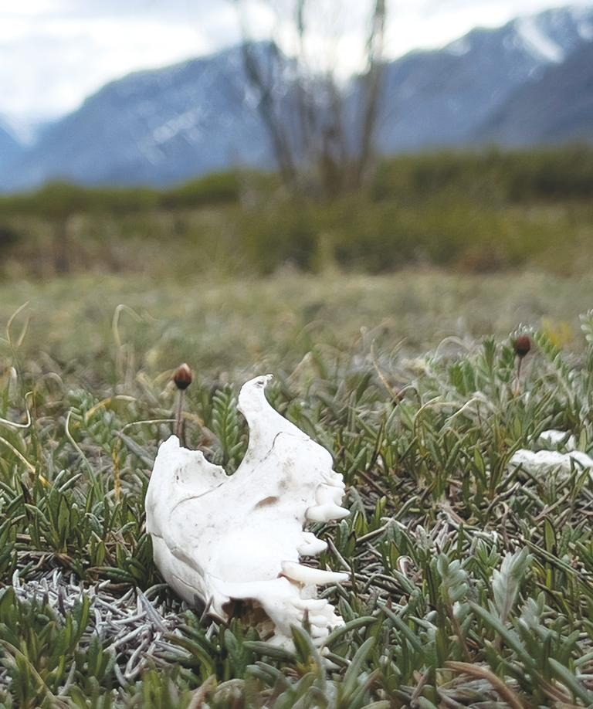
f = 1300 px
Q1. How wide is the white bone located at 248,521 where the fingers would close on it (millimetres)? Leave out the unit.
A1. 56

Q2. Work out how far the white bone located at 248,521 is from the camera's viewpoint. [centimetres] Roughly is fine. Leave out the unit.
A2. 38

